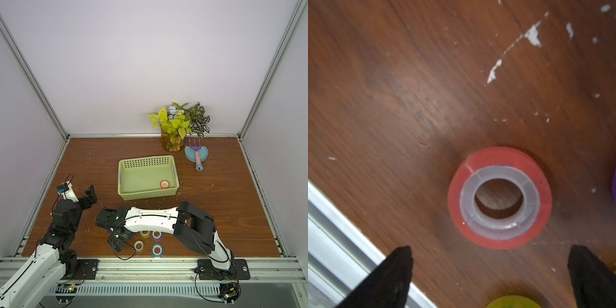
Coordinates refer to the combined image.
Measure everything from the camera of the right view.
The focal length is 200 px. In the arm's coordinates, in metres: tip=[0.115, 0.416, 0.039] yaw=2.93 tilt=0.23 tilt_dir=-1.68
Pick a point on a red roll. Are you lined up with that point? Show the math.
Red roll: pixel (500, 196)
Going straight down, the gripper lands at: (482, 237)
Gap right in the picture ≈ 0.010 m
Gap up in the picture ≈ 0.021 m
Picture right, in the arm's axes = (cos(yaw), sin(yaw)) = (cos(2.93), sin(2.93)) = (-0.978, 0.210)
Picture up, in the arm's axes = (-sin(yaw), cos(yaw)) = (-0.210, -0.978)
Move = gap right × picture right + gap up × picture up = 0.010 × (-0.978, 0.210) + 0.021 × (-0.210, -0.978) = (-0.014, -0.018) m
New position = tip + move = (0.115, 0.416) + (-0.014, -0.018) = (0.101, 0.398) m
Distance to move = √((-0.014)² + (-0.018)²) = 0.023 m
Lined up (within 0.02 m)? 0.023 ≥ 0.02, so no
